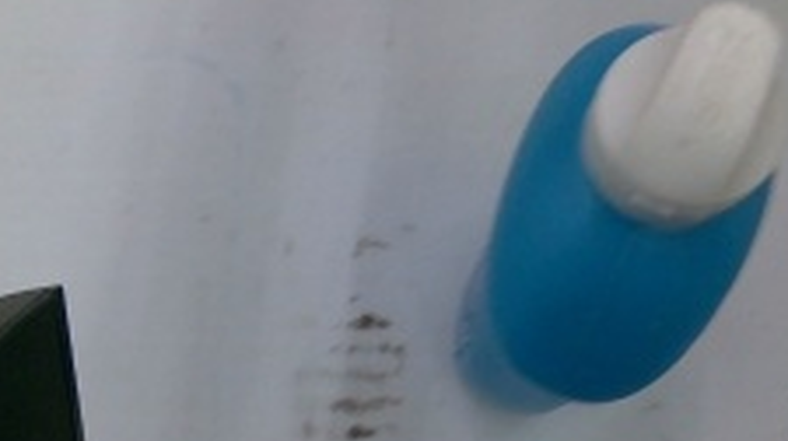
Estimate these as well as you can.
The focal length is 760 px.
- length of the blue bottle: 84 mm
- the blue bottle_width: 49 mm
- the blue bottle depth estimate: 129 mm
